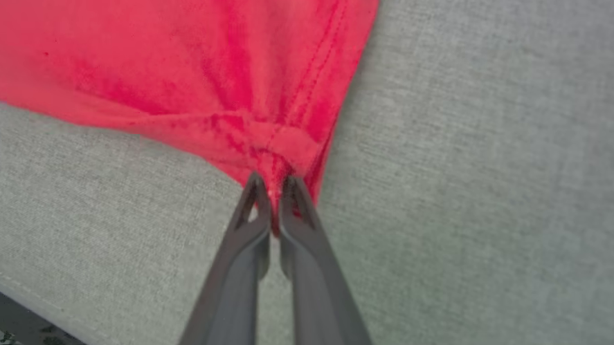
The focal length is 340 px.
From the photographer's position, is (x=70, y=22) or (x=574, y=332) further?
(x=70, y=22)

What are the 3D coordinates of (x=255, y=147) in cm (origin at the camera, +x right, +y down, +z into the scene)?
(-1.8, -0.9, 11.6)

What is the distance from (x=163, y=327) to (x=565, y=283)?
0.149 meters

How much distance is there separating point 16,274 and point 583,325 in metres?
0.232

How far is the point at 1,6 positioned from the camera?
147 mm

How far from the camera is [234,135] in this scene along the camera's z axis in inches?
4.76

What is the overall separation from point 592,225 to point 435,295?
0.193 feet

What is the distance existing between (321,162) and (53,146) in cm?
12.2

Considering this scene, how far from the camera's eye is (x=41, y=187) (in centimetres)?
14.2

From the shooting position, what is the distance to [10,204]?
14.5 cm

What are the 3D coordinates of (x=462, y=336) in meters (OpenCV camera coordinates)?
(0.053, 0.056, 0.122)

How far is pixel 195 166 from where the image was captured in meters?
0.134

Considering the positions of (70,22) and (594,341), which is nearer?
(594,341)

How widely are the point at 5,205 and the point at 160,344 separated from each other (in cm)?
10.1

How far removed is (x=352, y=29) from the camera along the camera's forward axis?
0.130 m

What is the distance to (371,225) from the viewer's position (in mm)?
127

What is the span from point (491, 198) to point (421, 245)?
0.030 meters

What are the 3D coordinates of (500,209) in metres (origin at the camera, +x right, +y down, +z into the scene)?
(0.067, 0.013, 0.126)

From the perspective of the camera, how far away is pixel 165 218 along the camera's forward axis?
0.134 metres

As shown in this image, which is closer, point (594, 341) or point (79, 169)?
point (594, 341)

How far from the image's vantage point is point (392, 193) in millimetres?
128
